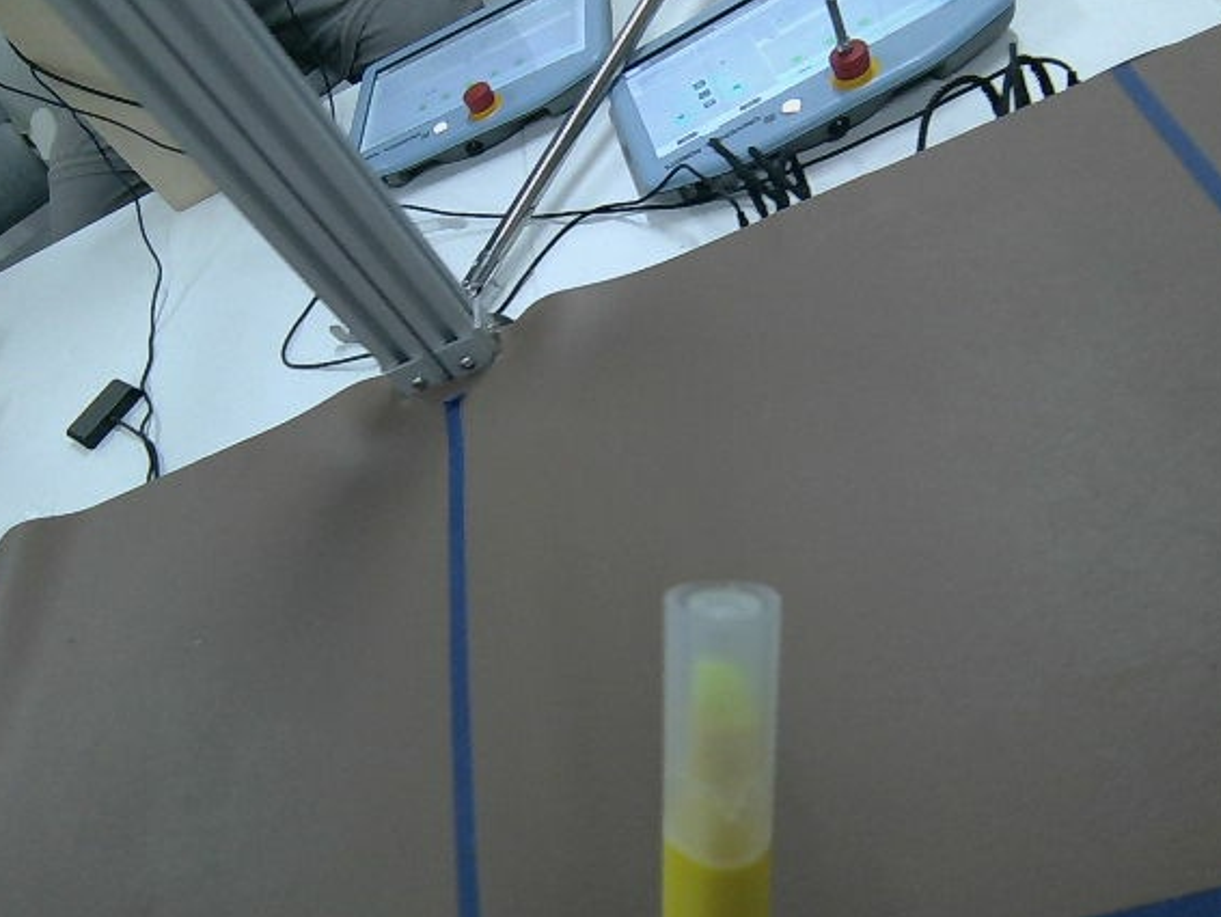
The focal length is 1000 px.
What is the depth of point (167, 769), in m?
0.52
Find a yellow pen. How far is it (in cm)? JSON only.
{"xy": [719, 624], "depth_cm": 14.3}
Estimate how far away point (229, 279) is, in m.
1.03
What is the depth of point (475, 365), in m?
0.59
